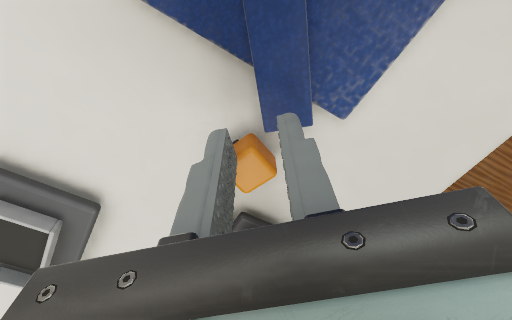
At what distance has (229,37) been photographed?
147mm

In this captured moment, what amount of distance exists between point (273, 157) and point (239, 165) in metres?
0.027

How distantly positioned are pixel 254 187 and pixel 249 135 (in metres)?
0.033

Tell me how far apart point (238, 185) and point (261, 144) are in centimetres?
3.0

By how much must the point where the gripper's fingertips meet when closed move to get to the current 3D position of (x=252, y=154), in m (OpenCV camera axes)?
(-0.002, 0.009, 0.015)

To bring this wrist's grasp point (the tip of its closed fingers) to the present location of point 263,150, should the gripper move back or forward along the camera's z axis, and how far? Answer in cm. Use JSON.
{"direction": "forward", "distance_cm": 2.5}

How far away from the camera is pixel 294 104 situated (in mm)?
164

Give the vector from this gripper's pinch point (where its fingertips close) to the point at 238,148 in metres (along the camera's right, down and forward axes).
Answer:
(-0.011, 0.005, 0.023)

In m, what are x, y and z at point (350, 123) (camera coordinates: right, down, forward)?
(0.060, -0.023, 0.182)

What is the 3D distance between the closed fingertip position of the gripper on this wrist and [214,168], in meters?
0.041

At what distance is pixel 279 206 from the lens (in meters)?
0.221

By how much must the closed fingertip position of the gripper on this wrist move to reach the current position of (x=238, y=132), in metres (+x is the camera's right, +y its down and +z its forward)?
(-0.011, -0.006, 0.032)

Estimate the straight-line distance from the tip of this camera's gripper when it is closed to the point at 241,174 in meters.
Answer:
0.033

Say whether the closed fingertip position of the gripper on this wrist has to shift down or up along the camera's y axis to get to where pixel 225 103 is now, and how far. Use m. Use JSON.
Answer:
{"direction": "up", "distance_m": 0.022}

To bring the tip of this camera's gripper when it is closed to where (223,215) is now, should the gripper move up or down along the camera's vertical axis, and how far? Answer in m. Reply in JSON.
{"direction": "down", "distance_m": 0.033}

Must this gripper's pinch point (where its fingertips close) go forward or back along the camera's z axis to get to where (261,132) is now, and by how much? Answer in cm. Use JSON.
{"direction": "forward", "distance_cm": 3.2}

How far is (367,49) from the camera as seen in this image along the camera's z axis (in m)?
0.151

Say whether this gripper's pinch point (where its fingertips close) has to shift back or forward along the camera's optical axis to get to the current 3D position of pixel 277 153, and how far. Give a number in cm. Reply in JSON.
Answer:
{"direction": "forward", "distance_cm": 4.1}

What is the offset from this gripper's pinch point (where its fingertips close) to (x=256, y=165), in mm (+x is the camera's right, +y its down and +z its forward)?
(0, 15, 20)

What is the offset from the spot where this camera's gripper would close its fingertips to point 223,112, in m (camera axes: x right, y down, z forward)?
(-0.020, -0.017, 0.024)
